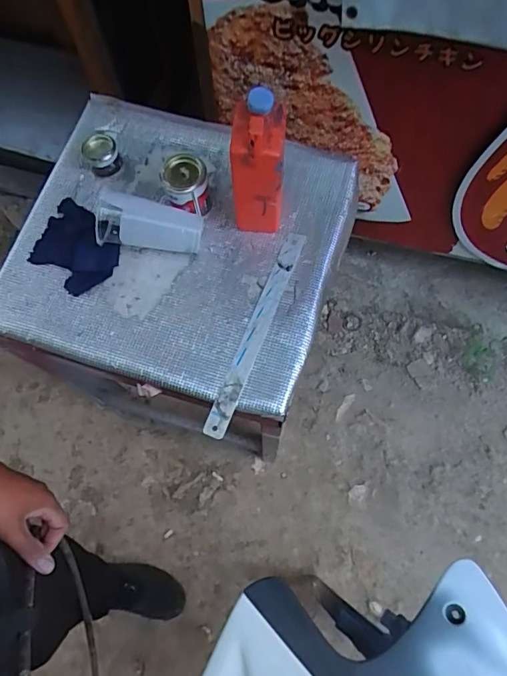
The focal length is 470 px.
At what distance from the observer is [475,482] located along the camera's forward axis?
50.32 inches

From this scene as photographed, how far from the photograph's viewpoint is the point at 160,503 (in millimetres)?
1322

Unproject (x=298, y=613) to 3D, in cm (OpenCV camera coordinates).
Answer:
(4.8, 29.4, 50.5)

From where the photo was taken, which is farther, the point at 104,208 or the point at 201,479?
the point at 201,479

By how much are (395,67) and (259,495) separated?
105.9 cm

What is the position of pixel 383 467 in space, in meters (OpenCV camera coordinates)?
(0.362, 0.361, 1.314)

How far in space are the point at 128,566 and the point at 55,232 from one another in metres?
0.889

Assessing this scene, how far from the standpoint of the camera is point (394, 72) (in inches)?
32.52

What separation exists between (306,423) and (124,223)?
85.6 centimetres

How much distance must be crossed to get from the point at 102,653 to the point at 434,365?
1.168 metres

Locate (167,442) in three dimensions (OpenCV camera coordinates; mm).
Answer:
(-250, 305, 1379)

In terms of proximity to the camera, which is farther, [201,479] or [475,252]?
[201,479]

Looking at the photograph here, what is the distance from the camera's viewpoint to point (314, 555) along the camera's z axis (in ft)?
4.108

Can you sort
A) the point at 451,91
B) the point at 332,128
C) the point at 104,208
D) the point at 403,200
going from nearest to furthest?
1. the point at 104,208
2. the point at 451,91
3. the point at 332,128
4. the point at 403,200

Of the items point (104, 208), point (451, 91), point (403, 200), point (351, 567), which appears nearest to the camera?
point (104, 208)

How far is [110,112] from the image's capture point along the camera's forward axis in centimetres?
82.7

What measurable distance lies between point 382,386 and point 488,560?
519 mm

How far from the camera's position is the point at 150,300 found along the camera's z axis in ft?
2.404

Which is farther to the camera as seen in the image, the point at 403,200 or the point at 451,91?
the point at 403,200

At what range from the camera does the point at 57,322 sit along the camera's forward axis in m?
0.734

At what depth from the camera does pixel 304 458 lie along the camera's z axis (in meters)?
1.345

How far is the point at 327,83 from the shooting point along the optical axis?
875mm

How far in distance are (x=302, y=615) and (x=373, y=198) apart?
91.1 centimetres
